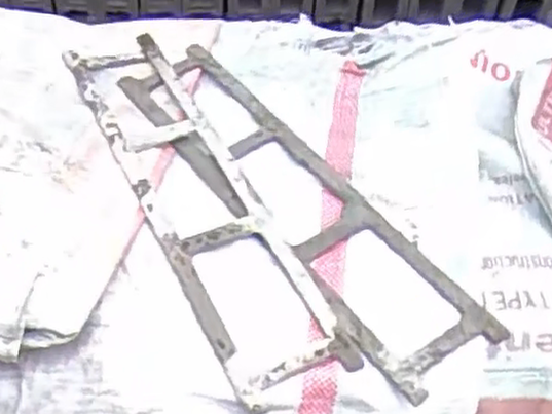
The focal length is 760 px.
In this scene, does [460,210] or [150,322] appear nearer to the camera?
[150,322]

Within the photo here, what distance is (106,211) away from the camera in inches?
21.99

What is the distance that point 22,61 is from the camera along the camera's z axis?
26.85 inches

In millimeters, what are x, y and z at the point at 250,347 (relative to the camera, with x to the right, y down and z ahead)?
(-18, 94, 514)

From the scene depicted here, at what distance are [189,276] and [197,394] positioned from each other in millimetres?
89

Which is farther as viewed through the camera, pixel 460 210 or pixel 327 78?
pixel 327 78

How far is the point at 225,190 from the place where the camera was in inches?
24.04

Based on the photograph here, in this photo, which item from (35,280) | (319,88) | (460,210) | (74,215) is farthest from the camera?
(319,88)

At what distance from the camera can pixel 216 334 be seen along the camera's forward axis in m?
0.52

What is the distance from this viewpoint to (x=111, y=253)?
1.757ft

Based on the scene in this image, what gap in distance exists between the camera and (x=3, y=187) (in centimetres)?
52.9

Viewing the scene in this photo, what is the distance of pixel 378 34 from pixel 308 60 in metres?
0.09

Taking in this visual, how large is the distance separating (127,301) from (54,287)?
5.5 cm

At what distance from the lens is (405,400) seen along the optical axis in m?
0.51

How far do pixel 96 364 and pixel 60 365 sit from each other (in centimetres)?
2.5

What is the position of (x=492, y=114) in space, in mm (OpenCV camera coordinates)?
(190, -81, 682)

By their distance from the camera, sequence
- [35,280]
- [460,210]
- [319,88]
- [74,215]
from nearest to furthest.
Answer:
[35,280] → [74,215] → [460,210] → [319,88]

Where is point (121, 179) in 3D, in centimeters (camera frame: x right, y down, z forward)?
(-12.3, -2.2, 59.9)

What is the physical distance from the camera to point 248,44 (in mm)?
740

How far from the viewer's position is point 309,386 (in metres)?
0.51

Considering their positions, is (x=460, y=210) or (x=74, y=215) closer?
(x=74, y=215)

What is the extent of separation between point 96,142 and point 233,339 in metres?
0.21

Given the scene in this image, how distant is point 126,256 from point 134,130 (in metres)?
0.14
